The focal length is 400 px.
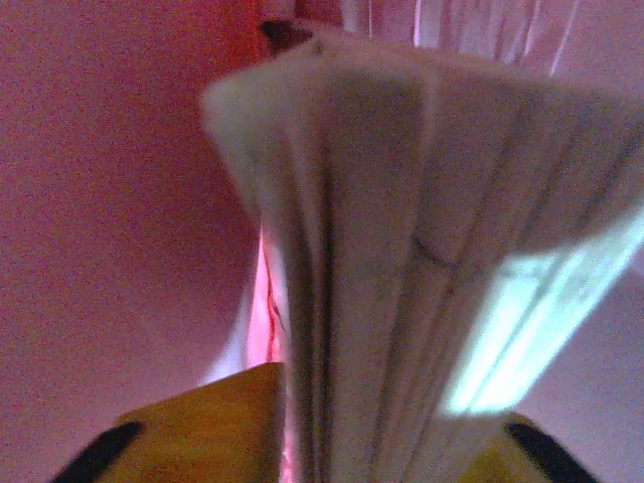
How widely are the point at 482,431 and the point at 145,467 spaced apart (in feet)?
0.170

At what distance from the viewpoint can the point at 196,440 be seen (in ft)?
0.203

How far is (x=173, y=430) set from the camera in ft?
0.212

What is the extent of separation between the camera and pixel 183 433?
0.065 meters

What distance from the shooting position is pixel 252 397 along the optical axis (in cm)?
7.4

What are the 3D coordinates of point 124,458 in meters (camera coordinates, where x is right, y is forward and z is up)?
(-0.028, 0.056, -0.031)

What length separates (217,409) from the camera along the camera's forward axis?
0.237 feet

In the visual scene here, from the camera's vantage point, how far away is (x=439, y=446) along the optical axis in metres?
0.060

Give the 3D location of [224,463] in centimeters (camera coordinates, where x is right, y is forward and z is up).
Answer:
(-1.4, 5.6, -3.2)

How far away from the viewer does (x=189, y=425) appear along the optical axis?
7.0 centimetres

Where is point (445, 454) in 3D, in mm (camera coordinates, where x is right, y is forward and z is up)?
(19, 59, -32)

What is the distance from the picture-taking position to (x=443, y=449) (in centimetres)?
5.9

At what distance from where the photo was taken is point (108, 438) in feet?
0.200
